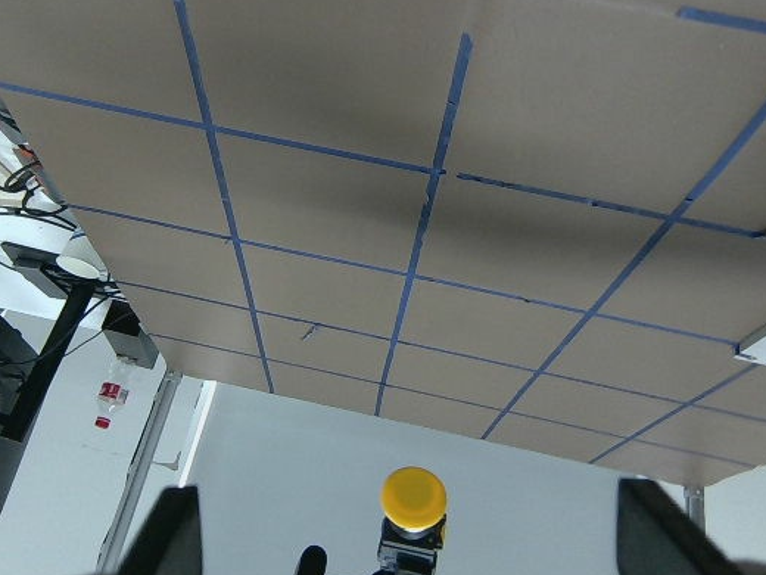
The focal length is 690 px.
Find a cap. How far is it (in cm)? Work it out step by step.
Position in the image: (414, 493)
Opposite edges: (382, 499), (445, 499)
Apparent size = 445 - 382 = 63 px
Physical size: about 4.5 cm
Distance = focal length * physical size / apparent size = 690 * 4.5 / 63 = 49.3 cm
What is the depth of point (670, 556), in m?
0.120
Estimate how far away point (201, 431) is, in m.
2.556
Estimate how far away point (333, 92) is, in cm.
62.4
